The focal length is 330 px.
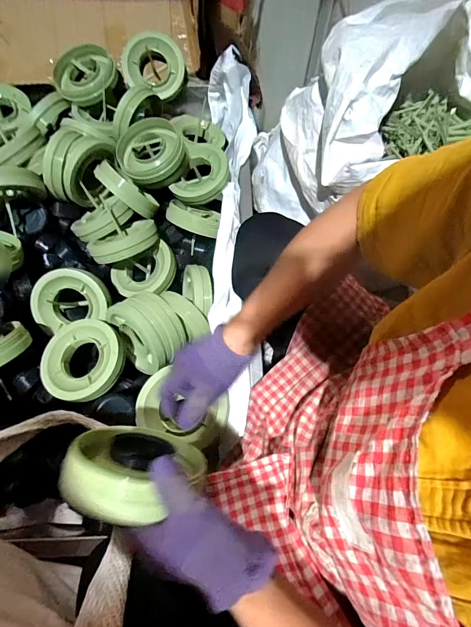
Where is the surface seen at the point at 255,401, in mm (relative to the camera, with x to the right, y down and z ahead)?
(29, 126, 471)

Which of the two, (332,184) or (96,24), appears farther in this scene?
(96,24)

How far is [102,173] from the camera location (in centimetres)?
59.6

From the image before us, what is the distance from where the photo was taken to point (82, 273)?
1.904 ft

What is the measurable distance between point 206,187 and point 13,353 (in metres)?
0.46

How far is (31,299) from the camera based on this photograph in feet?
1.91

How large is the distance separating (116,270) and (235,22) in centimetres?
50.9

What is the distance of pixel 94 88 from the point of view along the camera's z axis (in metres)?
0.69

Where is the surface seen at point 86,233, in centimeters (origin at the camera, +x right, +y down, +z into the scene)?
(-29.5, -15.9, 65.5)

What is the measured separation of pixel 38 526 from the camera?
0.51m

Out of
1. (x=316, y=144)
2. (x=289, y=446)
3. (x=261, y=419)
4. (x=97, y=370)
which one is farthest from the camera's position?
(x=316, y=144)

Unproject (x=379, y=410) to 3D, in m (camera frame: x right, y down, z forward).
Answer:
(0.110, 0.074, 0.254)

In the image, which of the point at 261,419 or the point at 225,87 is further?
the point at 225,87

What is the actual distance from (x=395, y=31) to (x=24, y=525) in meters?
0.92

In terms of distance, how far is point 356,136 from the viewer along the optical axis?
0.51 metres

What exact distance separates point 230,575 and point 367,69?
61.1cm

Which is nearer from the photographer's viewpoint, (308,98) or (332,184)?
(332,184)

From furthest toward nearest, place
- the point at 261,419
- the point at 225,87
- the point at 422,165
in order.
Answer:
the point at 225,87
the point at 261,419
the point at 422,165

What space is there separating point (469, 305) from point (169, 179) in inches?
24.62

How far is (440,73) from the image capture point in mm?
649

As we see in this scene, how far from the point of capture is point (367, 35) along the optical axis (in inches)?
18.87

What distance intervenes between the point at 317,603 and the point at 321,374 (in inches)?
9.28

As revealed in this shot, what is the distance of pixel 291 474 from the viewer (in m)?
0.37
